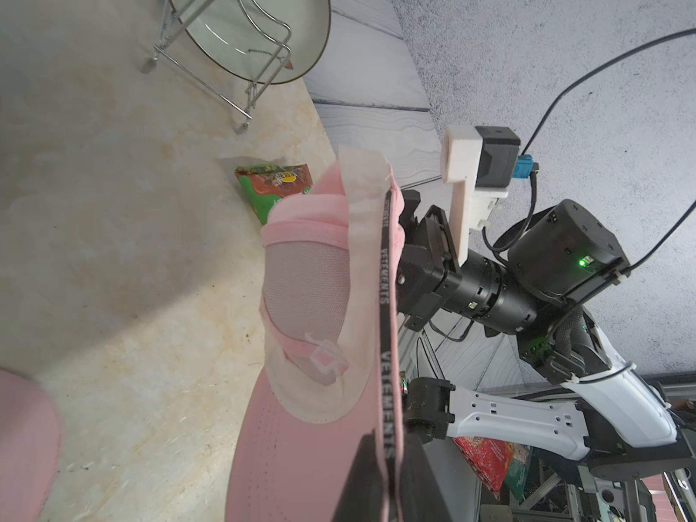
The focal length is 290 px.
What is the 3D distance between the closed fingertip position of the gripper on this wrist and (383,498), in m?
0.03

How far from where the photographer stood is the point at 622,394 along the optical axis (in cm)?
28.2

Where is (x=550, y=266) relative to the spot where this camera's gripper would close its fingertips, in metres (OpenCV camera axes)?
(0.147, -0.051, 0.120)

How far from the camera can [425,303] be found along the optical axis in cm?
21.9

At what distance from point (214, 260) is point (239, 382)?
5.38 inches

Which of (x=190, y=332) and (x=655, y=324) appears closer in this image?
(x=190, y=332)

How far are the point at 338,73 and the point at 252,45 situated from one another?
265 mm

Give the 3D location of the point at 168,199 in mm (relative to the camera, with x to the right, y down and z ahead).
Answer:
(-192, -62, 348)

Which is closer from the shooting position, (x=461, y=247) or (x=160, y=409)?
(x=461, y=247)

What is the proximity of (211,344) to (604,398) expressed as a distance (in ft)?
1.45

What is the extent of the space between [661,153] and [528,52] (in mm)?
273

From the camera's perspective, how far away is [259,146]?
0.48m

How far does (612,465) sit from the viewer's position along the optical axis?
1.106 feet

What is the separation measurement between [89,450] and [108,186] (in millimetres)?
214

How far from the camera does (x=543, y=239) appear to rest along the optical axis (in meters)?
0.21

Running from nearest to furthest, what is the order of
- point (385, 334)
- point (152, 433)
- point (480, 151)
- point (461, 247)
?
point (385, 334)
point (480, 151)
point (461, 247)
point (152, 433)

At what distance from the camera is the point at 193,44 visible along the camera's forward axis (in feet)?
1.40

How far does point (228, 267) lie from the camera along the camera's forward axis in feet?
1.24

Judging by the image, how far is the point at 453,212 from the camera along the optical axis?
0.21 meters

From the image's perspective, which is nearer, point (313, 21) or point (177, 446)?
point (177, 446)

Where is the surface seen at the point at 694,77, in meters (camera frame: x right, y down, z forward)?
(0.527, -0.264, 0.400)

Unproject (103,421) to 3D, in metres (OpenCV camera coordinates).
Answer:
(-0.196, 0.122, 0.255)

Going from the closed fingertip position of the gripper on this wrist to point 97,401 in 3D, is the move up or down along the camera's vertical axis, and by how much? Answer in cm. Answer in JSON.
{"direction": "down", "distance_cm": 5.2}

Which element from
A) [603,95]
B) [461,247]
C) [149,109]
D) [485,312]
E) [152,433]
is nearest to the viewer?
[461,247]

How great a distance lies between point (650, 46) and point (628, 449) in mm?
552

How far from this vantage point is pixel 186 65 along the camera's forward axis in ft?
1.35

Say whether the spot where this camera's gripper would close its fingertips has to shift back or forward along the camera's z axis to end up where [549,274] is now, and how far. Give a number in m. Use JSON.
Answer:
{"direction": "forward", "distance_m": 0.123}
